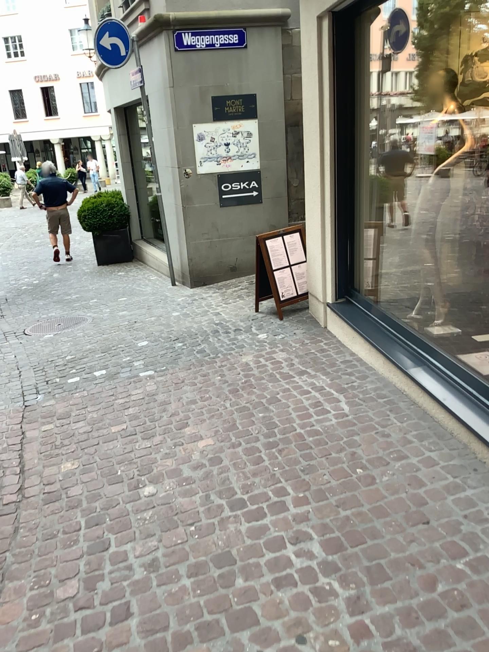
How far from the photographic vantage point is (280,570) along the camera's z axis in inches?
82.3

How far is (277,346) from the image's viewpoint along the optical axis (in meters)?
4.65

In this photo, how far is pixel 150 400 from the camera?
152 inches

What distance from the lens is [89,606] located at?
204cm

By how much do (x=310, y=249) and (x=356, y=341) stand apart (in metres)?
1.04

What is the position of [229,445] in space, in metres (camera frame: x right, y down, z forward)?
(-0.08, 0.72, 3.08)

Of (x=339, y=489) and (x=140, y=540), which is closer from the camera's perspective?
(x=140, y=540)

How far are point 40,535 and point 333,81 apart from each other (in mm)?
3657

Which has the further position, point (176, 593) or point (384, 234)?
point (384, 234)

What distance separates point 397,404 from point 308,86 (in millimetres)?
2620

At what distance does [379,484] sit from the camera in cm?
255

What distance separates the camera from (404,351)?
353cm

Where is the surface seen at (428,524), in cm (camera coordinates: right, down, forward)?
(77, 86, 225)

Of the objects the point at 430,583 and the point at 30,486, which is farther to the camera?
the point at 30,486

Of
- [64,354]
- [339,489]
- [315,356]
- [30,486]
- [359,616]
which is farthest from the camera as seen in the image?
[64,354]

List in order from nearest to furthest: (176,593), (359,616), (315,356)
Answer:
1. (359,616)
2. (176,593)
3. (315,356)

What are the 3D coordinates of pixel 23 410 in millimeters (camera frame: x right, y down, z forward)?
(-1601, 663, 3926)

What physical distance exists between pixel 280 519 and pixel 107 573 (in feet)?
2.48

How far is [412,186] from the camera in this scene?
438 cm

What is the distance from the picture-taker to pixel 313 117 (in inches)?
171

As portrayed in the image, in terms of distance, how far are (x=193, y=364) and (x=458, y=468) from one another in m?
2.36

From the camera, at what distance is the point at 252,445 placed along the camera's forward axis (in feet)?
10.00

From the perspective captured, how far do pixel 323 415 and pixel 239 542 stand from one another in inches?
47.0
